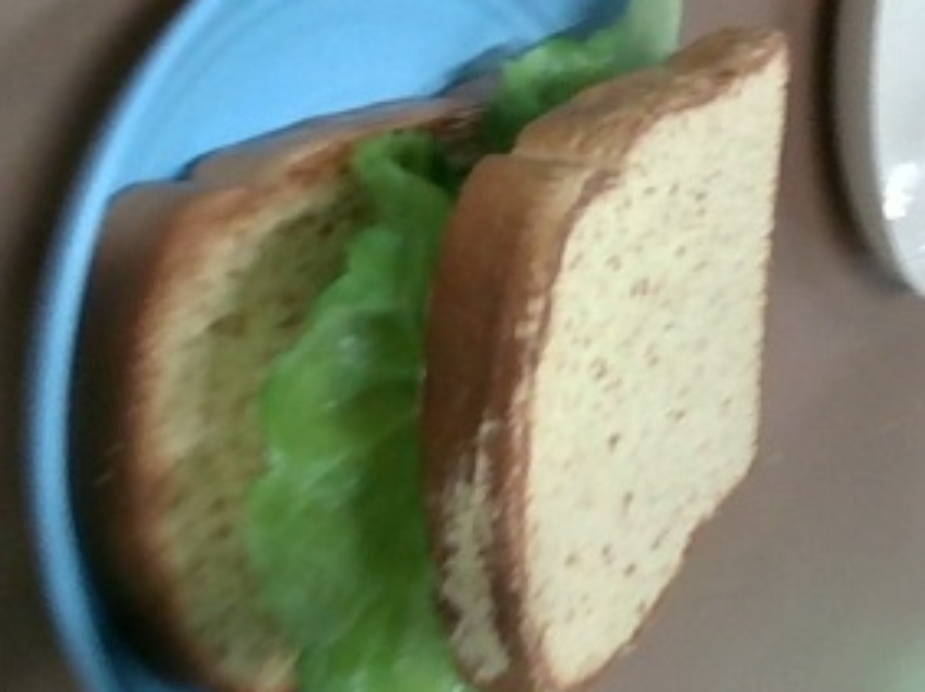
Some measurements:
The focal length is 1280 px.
Input: In the photo, is the sandwich further right or further left than the bread slice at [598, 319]?
Output: Left.
Input: In the robot's view, is the sandwich narrower than 10 cm? Write 1 for yes and 0 for no.
Output: 0
